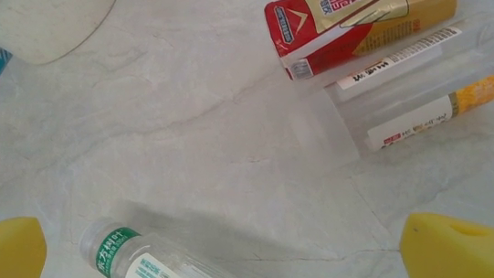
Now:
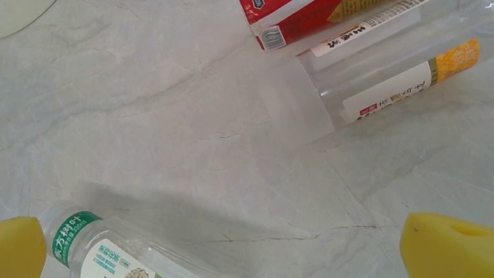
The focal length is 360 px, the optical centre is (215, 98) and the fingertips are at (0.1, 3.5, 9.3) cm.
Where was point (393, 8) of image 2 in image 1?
[414, 45]
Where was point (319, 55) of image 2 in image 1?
[345, 87]
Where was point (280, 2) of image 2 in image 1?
[308, 37]
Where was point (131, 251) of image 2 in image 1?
[171, 265]
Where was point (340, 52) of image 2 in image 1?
[364, 85]
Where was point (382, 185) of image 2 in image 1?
[407, 211]
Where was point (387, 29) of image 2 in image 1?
[409, 64]
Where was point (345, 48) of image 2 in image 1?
[370, 81]
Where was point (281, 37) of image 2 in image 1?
[309, 69]
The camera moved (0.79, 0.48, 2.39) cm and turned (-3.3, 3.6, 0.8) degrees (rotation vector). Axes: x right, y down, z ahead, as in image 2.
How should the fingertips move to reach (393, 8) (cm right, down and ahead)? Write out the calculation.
Match in image 1: (414, 45)
Lens distortion: small
Without the rotation = (414, 45) rotated by (3.3, -3.6, -0.8) degrees = (386, 23)
Parallax in y = 23 - 8 = 15 px
Pixels from centre = 23 - 98 = -75 px
Depth = (focal length * move down - pixels from centre * move ahead) / parallax = (360 * 0.48 - (-75) * 2.39) / 15 = (172.8 - (-179.25)) / 15 = 352.05 / 15 = 23.5 cm
Right of the camera = (x - centre x) * depth / focal length = (393 - 215) * 23.5 / 360 = 11.6 cm
Down from the camera = (y - centre y) * depth / focal length = (8 - 98) * 23.5 / 360 = -5.9 cm
Offset = (right, down, depth) - fingertips = (11.6, -5.9, 23.5) - (0.1, 3.5, 9.3) = (11.5, -9.4, 14.2) cm
Is that point where the fingertips would close? no
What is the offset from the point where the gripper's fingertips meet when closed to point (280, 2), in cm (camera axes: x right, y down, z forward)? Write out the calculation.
Match in image 1: (308, 37)
Lens distortion: small, but the shift is too small to rely on once the turn is undone
Depth ≈ 26.1 cm
Right of the camera = (x - centre x) * depth / focal length = (280 - 215) * 26.1 / 360 = 4.7 cm
Down from the camera = (y - centre y) * depth / focal length = (2 - 98) * 26.1 / 360 = -7.0 cm
Offset = (right, down, depth) - fingertips = (4.7, -7.0, 26.1) - (0.1, 3.5, 9.3) = (4.6, -10.5, 16.8) cm
Is that point where the fingertips would close? no
